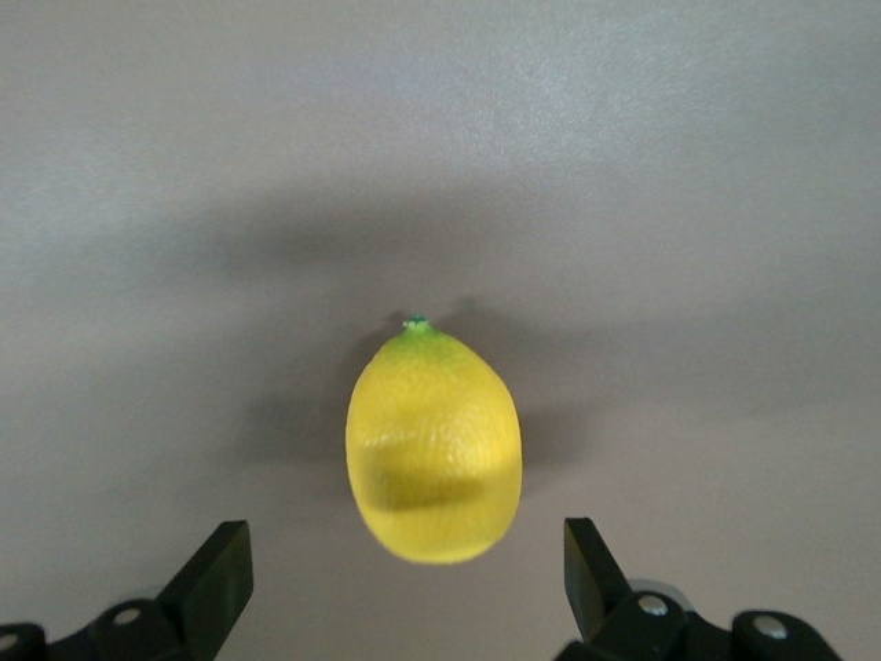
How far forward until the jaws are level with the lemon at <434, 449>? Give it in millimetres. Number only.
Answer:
11
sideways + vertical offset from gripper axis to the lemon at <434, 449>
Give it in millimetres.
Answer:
8 to the right, 21 up
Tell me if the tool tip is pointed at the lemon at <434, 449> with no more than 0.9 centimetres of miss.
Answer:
no
